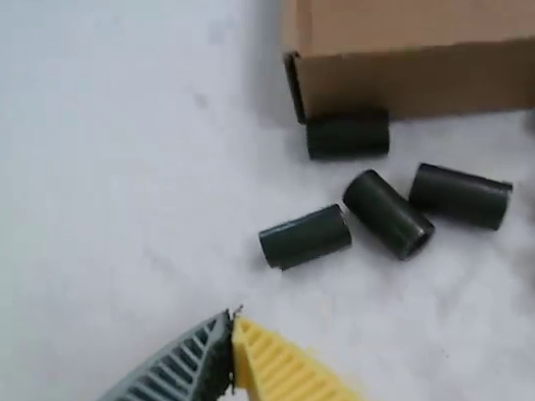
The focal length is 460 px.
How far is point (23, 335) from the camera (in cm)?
20.9
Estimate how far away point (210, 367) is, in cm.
10.7
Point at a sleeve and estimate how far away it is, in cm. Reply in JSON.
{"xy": [305, 237], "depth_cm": 17.7}
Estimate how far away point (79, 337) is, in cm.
20.1
